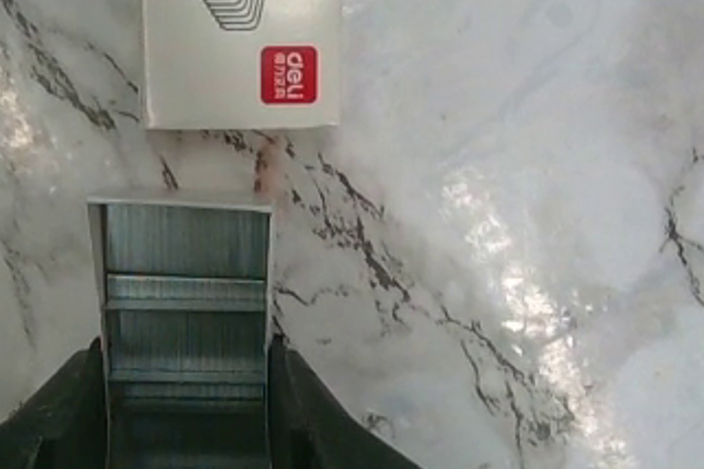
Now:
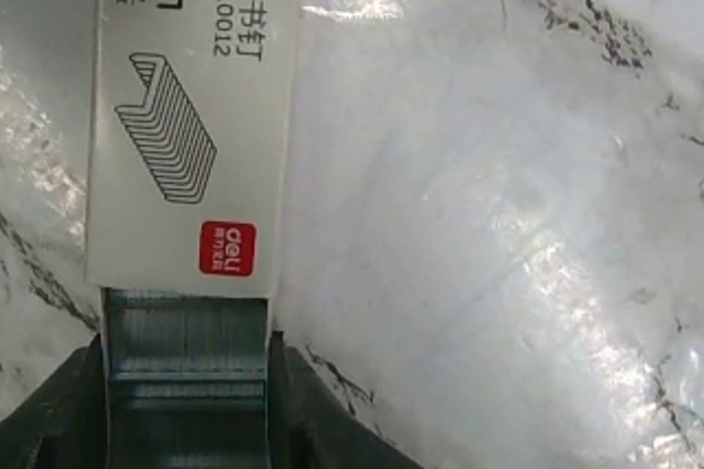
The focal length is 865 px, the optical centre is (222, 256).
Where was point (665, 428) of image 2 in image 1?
[672, 262]
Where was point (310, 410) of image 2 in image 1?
on the gripper
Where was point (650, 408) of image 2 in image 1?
[658, 241]
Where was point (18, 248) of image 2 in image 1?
[22, 30]
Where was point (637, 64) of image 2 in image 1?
out of view
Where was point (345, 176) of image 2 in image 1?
out of view
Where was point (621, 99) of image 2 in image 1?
out of view
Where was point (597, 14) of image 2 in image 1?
out of view
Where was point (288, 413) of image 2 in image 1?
on the gripper
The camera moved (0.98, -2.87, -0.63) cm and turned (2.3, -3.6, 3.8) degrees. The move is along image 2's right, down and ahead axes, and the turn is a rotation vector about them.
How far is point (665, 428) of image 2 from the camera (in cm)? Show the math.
Match in image 1: (672, 262)
Lens distortion: small
With the camera's turn undone = (672, 262) rotated by (-2.3, 3.6, -3.8) degrees = (744, 265)
Shift in y = 265 - 428 = -163 px
Pixels from centre = 265 - 256 = 9 px
Depth = (focal length · move down - pixels from centre · move ahead) / shift = (865 · (-2.87) - 9 · (-0.63)) / (-163) = (-2482.55 - (-5.67)) / (-163) = -2476.88 / (-163) = 15.2 cm
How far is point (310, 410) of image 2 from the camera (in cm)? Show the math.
Match in image 1: it moves with the camera, so can't triangulate
Estimated depth ≈ 11.0 cm
